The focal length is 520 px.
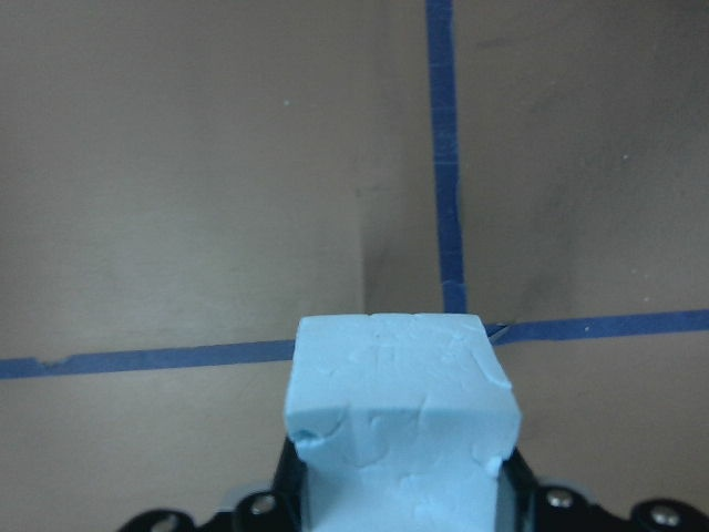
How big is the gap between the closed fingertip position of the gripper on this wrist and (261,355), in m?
0.092

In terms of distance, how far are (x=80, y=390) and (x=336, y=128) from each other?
0.550 feet

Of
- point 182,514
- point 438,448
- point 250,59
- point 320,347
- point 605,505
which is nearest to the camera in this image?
point 182,514

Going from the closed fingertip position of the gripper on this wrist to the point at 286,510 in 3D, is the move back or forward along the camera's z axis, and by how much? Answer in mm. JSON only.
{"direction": "back", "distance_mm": 51}

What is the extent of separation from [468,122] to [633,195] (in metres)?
0.075

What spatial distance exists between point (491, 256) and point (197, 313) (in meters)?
0.129

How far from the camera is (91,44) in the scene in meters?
0.197

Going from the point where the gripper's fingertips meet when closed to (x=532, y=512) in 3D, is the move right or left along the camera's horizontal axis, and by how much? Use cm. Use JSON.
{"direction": "right", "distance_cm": 2.5}

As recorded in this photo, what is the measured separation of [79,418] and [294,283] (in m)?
0.124

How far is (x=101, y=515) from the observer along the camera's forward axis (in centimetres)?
25.7

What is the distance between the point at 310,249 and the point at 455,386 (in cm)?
10.0

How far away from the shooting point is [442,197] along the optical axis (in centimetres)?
21.1

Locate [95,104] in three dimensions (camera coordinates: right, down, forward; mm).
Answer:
(-103, -64, 203)

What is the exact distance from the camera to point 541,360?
231 mm

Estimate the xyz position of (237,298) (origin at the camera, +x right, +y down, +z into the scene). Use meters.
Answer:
(-0.052, 0.014, 0.225)

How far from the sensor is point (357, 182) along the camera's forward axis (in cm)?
21.0

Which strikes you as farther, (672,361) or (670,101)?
(672,361)

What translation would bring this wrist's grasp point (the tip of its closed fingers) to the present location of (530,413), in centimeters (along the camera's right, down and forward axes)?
(6.8, 1.1, 7.8)

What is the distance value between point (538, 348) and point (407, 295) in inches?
2.53

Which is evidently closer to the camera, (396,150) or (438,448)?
(438,448)

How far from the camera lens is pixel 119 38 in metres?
0.196

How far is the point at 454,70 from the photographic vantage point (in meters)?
0.198

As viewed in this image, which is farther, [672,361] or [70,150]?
[672,361]

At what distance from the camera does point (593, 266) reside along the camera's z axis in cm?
21.9

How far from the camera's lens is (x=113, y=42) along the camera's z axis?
0.196 metres

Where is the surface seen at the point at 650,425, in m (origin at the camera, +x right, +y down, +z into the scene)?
(0.137, 0.074, 0.240)

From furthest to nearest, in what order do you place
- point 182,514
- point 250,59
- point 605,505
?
point 605,505, point 250,59, point 182,514
